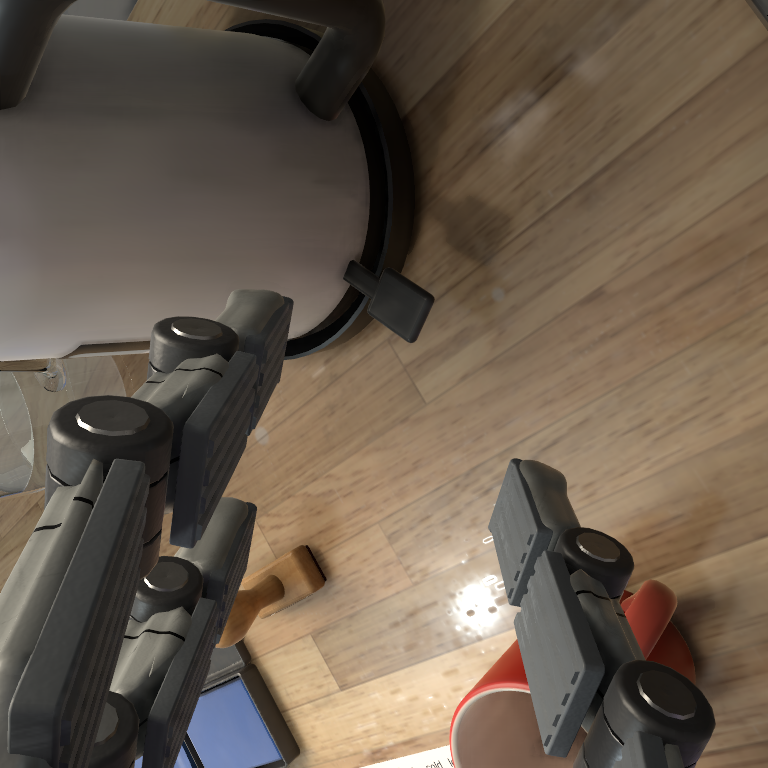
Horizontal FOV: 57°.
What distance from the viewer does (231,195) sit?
0.274 m

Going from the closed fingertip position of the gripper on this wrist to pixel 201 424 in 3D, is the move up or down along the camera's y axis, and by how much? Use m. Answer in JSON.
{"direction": "up", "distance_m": 0.023}

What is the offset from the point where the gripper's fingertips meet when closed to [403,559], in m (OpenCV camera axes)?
(0.012, 0.075, 0.260)

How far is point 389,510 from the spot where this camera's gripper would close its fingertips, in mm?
262

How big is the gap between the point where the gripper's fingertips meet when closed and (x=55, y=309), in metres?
0.155

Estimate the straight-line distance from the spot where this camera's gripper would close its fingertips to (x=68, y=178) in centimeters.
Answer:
15.7

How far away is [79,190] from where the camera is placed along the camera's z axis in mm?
229

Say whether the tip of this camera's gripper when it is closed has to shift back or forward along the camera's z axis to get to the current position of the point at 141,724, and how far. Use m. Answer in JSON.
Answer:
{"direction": "back", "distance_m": 0.028}

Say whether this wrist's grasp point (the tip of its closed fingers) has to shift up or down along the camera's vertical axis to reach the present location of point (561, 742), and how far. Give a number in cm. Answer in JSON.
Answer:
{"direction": "down", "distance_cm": 3.0}

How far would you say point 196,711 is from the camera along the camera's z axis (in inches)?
21.38

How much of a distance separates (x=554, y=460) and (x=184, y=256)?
0.196 m

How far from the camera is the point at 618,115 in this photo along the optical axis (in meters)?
0.295

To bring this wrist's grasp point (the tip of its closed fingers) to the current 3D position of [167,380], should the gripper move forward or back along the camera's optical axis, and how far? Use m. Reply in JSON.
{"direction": "back", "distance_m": 0.045}

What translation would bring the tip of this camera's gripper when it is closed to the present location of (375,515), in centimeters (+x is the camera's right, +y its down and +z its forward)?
(-0.5, 5.0, 26.5)

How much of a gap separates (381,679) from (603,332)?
0.263 m

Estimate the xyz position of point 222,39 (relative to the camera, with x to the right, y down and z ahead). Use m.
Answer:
(-0.070, -0.149, 0.303)

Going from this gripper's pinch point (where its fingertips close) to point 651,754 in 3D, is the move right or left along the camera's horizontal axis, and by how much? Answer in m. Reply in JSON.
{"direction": "right", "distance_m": 0.036}

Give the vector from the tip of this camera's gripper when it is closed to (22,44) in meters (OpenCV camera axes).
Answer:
(-0.099, -0.121, 0.042)

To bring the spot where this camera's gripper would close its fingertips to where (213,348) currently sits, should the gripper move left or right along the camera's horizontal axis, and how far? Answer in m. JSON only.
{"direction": "left", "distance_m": 0.028}

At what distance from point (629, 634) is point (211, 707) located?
1.589 feet
